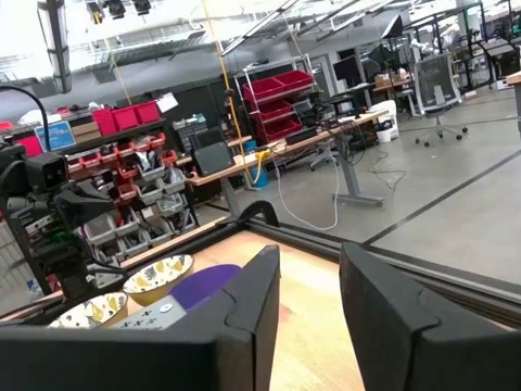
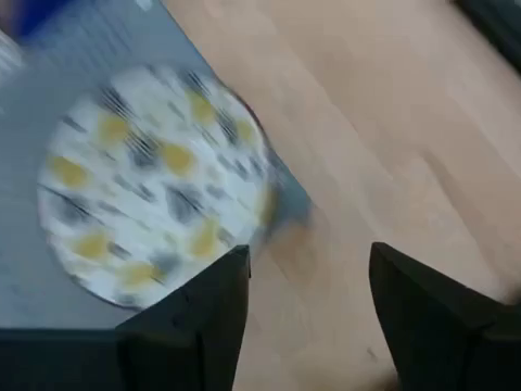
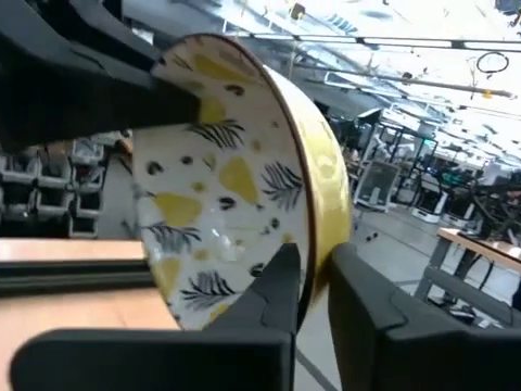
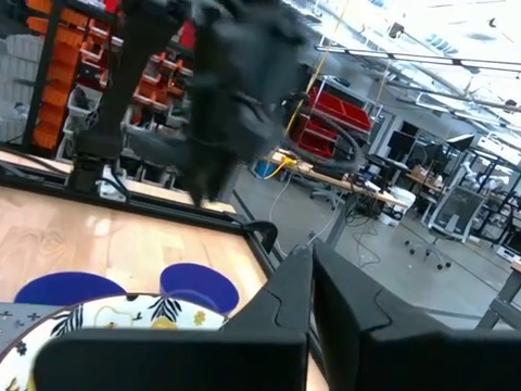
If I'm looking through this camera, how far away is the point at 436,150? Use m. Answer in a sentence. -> Its depth is about 5.17 m.
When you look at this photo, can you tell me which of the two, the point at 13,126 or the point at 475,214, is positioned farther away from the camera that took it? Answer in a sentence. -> The point at 475,214 is further.
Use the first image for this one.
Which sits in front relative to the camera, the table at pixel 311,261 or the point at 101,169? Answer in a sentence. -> The nearer one is the table at pixel 311,261.
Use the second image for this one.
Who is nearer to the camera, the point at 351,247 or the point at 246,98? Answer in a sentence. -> It's the point at 351,247.
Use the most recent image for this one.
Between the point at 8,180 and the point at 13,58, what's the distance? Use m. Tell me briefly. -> ~2.25 m
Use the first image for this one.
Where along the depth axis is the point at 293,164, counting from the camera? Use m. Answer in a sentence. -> It's roughly 5.23 m from the lens.
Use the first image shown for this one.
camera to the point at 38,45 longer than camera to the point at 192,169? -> yes
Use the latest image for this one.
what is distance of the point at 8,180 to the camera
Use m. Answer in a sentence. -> The depth is 0.65 m.
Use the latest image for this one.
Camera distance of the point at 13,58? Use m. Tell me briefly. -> Approximately 2.36 m.
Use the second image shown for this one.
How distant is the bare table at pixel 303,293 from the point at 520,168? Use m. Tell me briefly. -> 0.23 m or so.
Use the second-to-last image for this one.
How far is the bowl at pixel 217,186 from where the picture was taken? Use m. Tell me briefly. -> Around 0.16 m.
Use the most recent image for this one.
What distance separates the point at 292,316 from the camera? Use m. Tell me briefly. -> 0.06 m.
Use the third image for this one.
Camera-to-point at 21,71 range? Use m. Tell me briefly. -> Estimated at 0.13 m.
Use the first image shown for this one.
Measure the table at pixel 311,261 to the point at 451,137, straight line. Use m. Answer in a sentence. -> It's about 4.36 m.
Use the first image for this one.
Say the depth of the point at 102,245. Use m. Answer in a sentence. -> Its depth is about 2.31 m.
